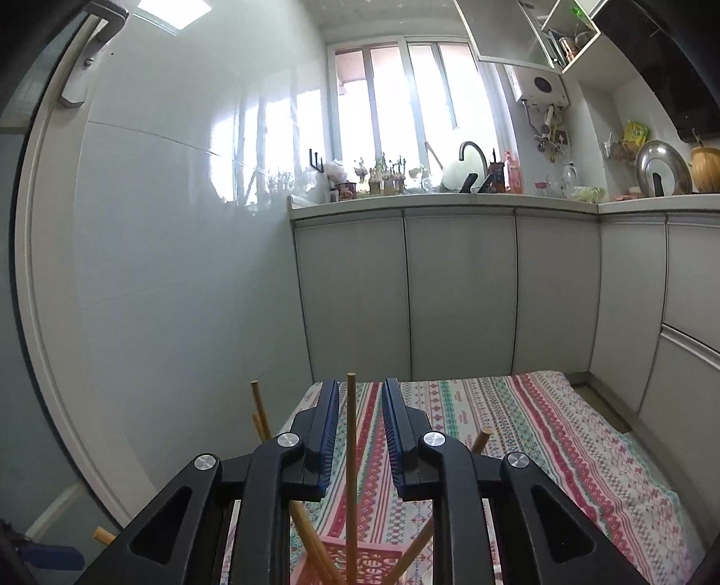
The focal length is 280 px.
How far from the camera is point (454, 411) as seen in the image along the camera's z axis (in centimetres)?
48.0

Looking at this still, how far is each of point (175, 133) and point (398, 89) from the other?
1.607 meters

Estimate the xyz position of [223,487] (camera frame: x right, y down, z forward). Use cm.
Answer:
(-4.0, 4.9, 6.2)

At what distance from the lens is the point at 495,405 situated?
473mm

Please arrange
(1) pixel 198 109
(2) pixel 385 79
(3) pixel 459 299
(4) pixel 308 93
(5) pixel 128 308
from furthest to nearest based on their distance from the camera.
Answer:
(2) pixel 385 79
(4) pixel 308 93
(3) pixel 459 299
(1) pixel 198 109
(5) pixel 128 308

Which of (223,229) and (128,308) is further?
(223,229)

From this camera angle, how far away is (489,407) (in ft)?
1.548

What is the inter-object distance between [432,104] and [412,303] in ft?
4.535

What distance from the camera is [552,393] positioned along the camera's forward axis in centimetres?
46.1

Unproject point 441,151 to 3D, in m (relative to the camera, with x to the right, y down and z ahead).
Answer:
(0.481, -0.991, 1.410)

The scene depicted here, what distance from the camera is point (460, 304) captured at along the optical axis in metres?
0.948

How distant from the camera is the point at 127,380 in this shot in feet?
1.056

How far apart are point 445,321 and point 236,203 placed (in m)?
0.784

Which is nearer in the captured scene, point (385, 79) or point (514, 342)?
point (514, 342)

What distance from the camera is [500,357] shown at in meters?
0.968

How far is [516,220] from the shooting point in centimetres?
83.4

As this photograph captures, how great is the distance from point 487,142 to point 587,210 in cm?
89.6

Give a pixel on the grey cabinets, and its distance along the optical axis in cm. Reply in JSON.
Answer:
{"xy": [459, 293], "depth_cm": 93.9}
